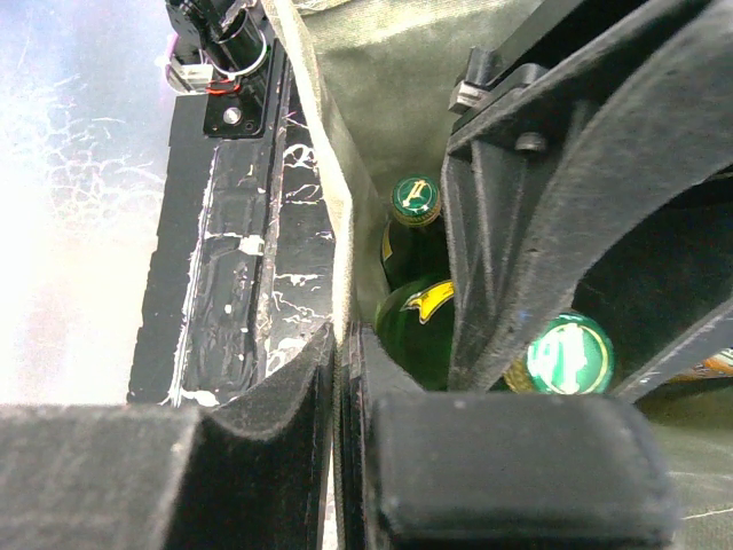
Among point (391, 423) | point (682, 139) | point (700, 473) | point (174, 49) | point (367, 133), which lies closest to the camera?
point (391, 423)

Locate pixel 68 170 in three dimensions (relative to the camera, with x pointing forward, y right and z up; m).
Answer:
(0.525, -0.352, 0.128)

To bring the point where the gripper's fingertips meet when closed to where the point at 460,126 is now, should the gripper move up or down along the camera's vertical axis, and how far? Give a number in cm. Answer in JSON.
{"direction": "up", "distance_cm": 6.1}

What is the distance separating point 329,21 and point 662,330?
0.171m

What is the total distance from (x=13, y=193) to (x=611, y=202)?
65.4 centimetres

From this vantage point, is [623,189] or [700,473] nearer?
[623,189]

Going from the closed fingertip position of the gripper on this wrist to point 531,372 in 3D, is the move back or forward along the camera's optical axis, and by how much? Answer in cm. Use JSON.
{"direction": "back", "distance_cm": 2.9}

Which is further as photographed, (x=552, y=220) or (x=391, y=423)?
(x=552, y=220)

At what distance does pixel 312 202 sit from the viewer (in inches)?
18.26

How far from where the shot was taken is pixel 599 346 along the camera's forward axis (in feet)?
0.386

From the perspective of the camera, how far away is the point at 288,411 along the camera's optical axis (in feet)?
0.242

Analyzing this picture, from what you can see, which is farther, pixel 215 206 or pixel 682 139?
pixel 215 206

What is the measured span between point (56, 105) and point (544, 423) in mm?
689

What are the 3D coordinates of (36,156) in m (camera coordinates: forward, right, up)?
(0.537, -0.400, 0.148)

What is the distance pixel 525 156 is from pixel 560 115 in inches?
0.77

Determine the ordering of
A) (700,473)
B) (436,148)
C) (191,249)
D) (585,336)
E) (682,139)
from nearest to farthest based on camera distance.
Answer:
(682,139)
(585,336)
(700,473)
(436,148)
(191,249)

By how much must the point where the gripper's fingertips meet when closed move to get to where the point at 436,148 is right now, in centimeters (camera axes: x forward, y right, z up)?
(15.1, 5.5, 10.4)

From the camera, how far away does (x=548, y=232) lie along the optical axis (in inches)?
3.50

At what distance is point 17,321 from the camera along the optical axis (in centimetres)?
49.0

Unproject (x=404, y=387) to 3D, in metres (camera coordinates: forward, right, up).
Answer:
(0.087, 0.007, -0.021)

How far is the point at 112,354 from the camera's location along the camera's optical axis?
461 millimetres

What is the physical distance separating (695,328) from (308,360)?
0.299 feet

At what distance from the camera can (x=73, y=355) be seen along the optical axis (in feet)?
1.538

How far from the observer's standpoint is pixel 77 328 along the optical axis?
1.560ft

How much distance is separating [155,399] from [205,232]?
0.176m

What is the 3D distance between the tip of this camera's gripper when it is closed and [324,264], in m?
0.301

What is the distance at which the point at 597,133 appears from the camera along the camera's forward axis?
0.075 metres
